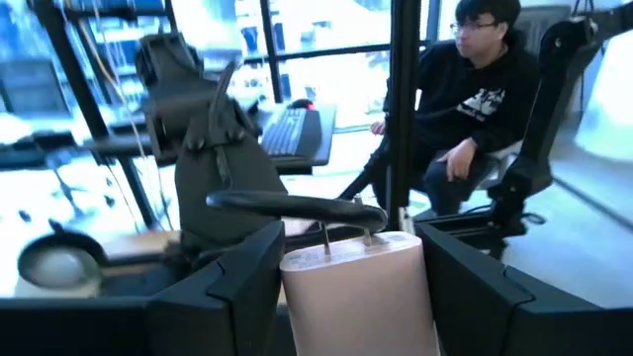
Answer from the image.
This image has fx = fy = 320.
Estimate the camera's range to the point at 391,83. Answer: About 51.5 cm
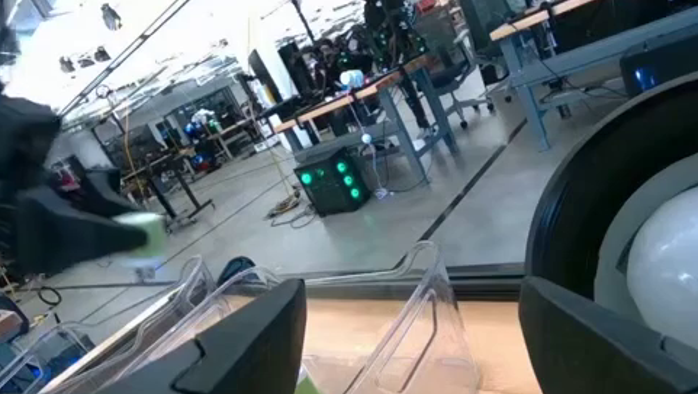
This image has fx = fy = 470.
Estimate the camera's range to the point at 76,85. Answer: About 505.1 cm
